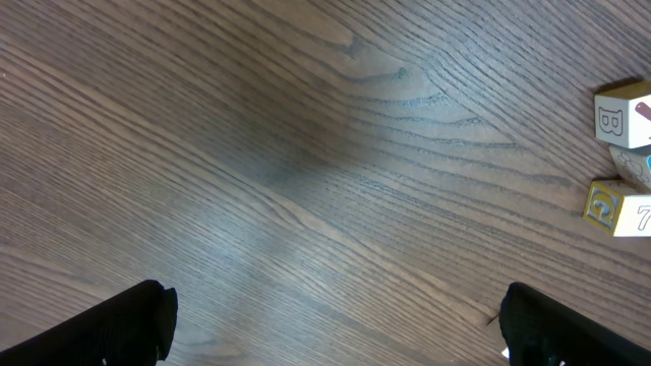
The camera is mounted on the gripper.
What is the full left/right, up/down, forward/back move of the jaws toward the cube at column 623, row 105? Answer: I'd say 175 millimetres right, 29 millimetres up and 123 millimetres forward.
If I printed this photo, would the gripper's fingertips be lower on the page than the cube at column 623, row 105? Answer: Yes.
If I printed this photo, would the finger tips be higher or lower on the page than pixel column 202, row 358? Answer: The finger tips are higher in the photo.
